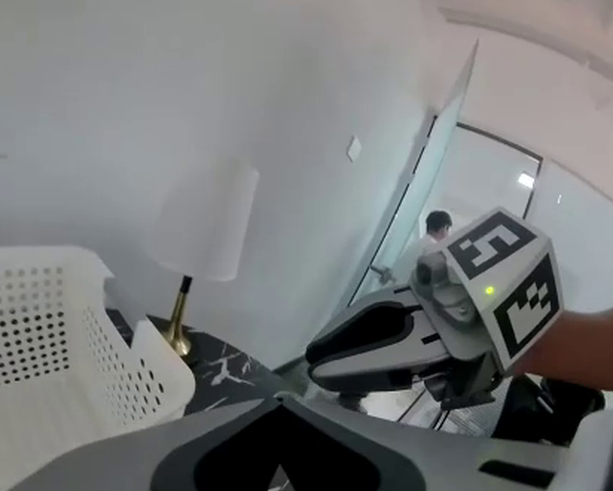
What's the depth of the spot at 171,243 in this frame?
roughly 27.7 cm
Is the spot at 403,145 set back farther from the camera than the spot at 191,113? Write 1 for yes and 0 for no.
1
Guess how far the spot at 310,109 is from the lens.
roughly 68.2 cm
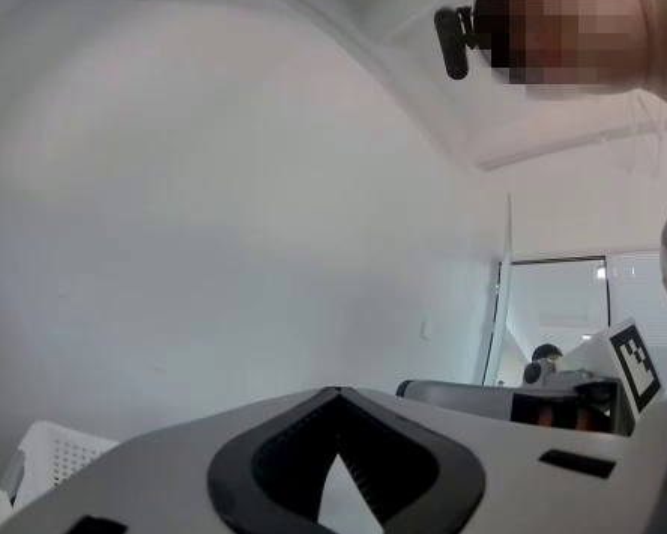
What's the depth of the spot at 455,103 in this frame?
roughly 164.9 cm
Is the spot at 188,295 set back farther from the camera than the spot at 517,143? Write 1 for yes and 0 for no.
0
Guess how far the spot at 520,176 is from the lens.
roughly 178.1 cm
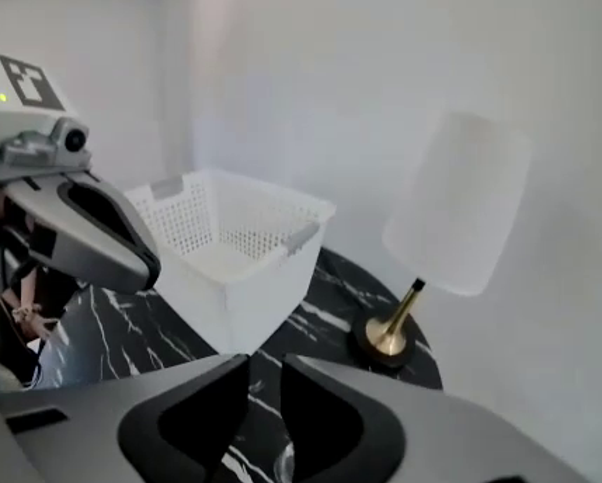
What's the depth of the spot at 299,143 in this frame?
roughly 58.1 cm
Is the spot at 264,306 set back farther from the camera than the spot at 261,98? Write 1 for yes and 0 for no.
0
Guess how far the spot at 358,129 is from the lens.
roughly 46.7 cm
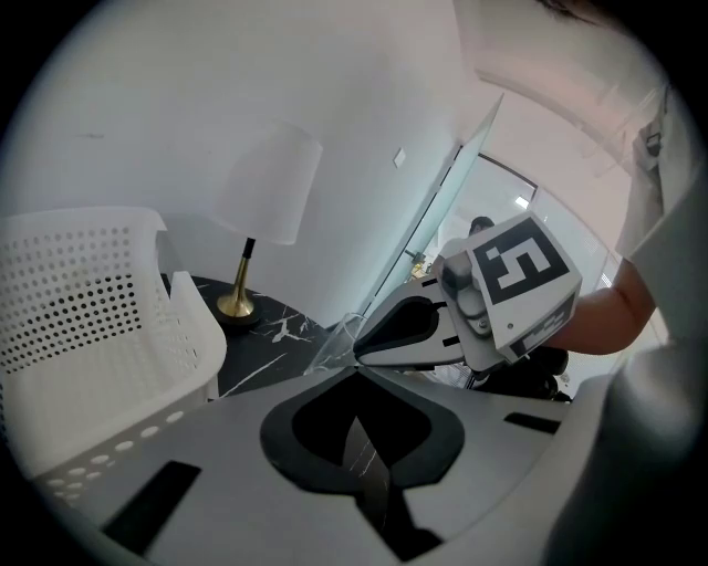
What's the depth of the spot at 349,242 in this frame?
roughly 87.5 cm
Is the spot at 249,379 set back farther from the camera than the spot at 214,359? Write 1 for yes and 0 for no.
1
Guess how far the spot at 434,184 is from the lens.
roughly 131.7 cm
